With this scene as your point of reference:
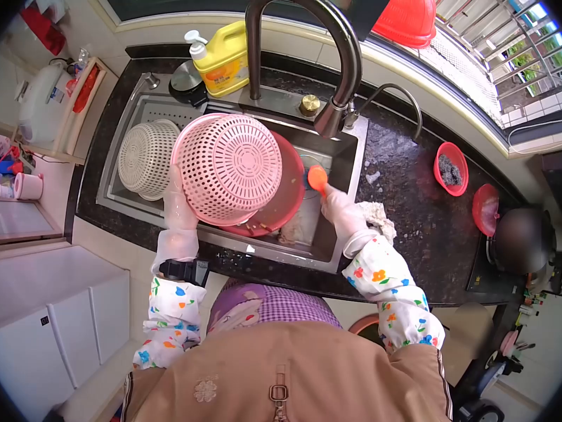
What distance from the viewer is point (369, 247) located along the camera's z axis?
368 mm

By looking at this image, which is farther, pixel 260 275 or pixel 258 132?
pixel 260 275

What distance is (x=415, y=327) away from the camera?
24.5 cm

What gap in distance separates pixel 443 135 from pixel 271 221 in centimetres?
65.0

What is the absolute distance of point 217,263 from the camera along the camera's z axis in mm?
517

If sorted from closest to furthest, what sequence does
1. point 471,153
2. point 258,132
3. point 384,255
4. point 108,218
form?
point 384,255 → point 258,132 → point 108,218 → point 471,153

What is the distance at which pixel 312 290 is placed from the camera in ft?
1.740

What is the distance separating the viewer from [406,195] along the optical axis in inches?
21.80

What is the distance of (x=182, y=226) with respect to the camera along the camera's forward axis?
1.184ft

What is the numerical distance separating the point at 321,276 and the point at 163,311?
387mm

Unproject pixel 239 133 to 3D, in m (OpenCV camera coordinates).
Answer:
(-0.075, -0.141, 0.367)

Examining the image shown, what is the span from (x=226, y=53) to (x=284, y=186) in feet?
1.300

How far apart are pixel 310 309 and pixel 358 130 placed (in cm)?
47.4

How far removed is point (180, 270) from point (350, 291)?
433 millimetres

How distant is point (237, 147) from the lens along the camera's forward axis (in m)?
0.366

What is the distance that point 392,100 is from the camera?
513 millimetres

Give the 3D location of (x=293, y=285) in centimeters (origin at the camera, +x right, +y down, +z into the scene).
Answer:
(3.1, 19.2, 53.5)

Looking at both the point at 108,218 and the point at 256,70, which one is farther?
the point at 108,218

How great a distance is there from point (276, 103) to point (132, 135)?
1.346 ft

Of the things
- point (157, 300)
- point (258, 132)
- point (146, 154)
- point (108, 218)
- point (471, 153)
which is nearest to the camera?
point (157, 300)

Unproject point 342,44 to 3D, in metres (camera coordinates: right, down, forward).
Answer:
(0.071, -0.191, 0.186)

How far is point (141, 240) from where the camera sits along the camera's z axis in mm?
507
